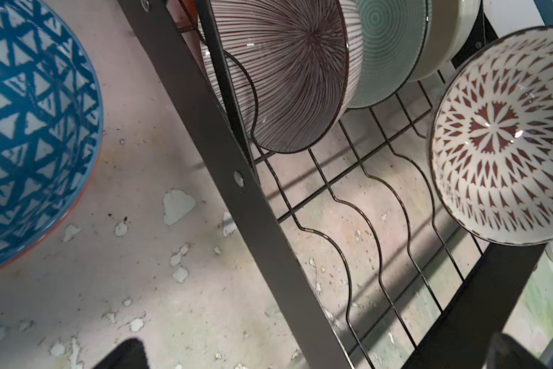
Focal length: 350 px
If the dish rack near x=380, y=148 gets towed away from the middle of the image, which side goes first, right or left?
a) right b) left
a)
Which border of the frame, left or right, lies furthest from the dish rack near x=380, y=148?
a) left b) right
a)
